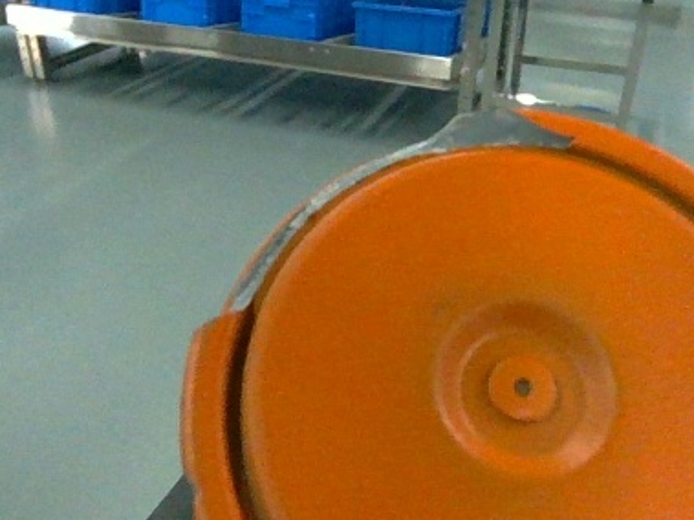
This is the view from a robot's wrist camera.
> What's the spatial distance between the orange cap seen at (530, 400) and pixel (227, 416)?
1.2 inches
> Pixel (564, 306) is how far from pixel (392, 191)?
0.9 inches
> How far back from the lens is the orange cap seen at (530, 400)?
3.0 inches
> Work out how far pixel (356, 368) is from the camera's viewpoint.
3.1 inches
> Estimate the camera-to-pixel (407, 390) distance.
3.1 inches
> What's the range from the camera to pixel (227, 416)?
3.0 inches
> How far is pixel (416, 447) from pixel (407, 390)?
0.2 inches
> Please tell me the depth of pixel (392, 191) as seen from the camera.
3.1 inches
